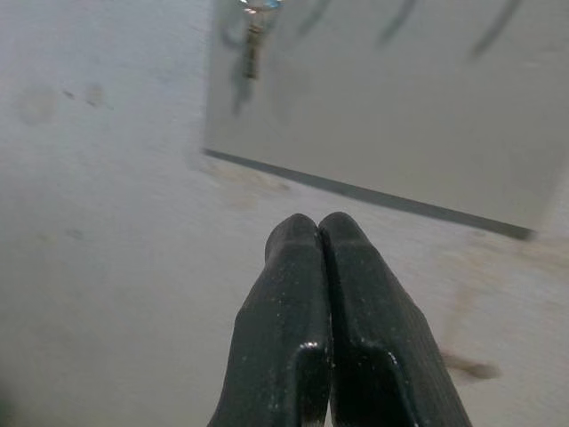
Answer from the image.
In terms of distance to the camera, between pixel (377, 302) and the keys located at (253, 28) the larger belongs to the keys located at (253, 28).
Depth-wise, of pixel (55, 240) and pixel (235, 74), the nearer is pixel (235, 74).
From the lens, pixel (373, 173) is about 30.6 cm away.
Relative to the camera, pixel (134, 175) sits at a depth of 40.2 cm.
From the lens, pixel (108, 139) is about 40.2 cm away.
